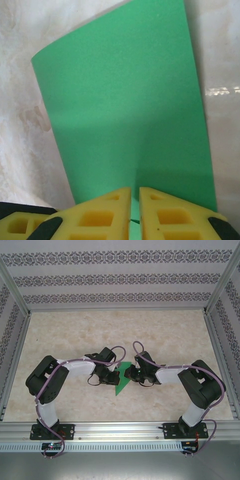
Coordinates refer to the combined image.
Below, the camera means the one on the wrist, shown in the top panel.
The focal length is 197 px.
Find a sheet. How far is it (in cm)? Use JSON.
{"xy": [125, 110], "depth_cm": 8.9}
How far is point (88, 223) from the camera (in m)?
0.070
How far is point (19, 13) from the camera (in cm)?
14.1
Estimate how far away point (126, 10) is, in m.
0.078
